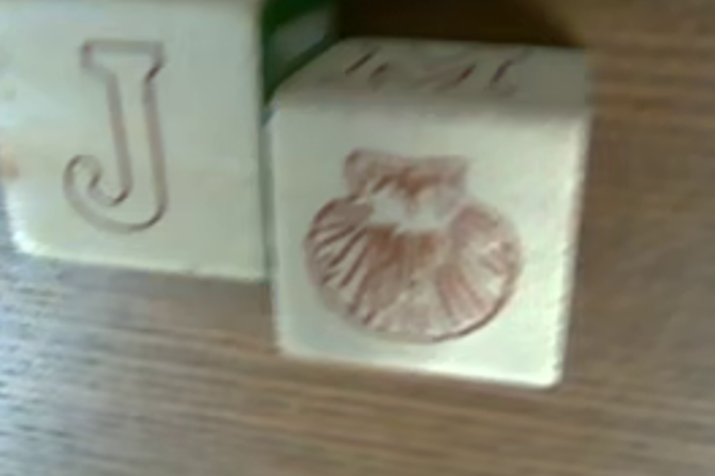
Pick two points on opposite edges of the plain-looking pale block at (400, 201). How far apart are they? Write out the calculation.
Actual size ≈ 3.0 cm
Edge pixels: (272, 188), (577, 220)
Apparent size = √((577 - 272)² + (220 - 188)²) = 307 px
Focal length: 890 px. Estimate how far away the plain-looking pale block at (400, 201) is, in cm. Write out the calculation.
Distance from the camera = focal length × actual size / apparent size = 890 × 3.0 / 307 = 8.7 cm
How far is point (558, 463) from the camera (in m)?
0.13
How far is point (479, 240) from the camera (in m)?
0.09
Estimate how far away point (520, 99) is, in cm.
8.2
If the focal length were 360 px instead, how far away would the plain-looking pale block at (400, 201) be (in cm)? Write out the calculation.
Distance from the camera = focal length × actual size / apparent size = 360 × 3.0 / 307 = 3.5 cm
